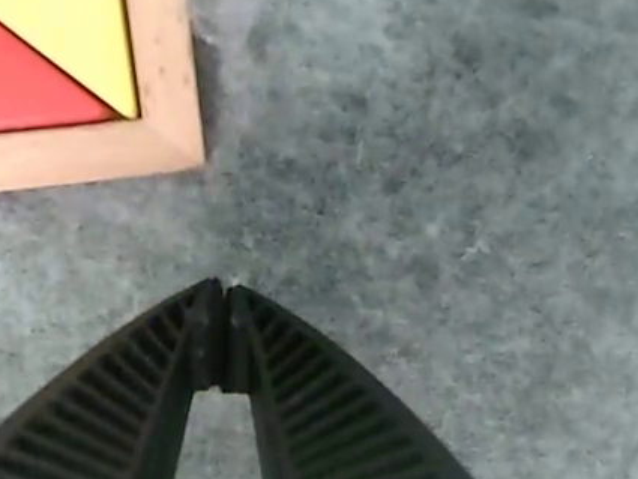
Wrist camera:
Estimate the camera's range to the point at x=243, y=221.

129 mm

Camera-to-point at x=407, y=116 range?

129 mm

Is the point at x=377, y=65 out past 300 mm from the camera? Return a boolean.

False

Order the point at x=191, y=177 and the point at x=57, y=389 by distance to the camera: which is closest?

The point at x=57, y=389

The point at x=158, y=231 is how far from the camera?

127 mm

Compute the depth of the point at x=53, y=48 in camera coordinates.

108 mm

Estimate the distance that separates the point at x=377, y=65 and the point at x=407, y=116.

11 mm

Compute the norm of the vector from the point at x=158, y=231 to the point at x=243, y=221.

16 mm

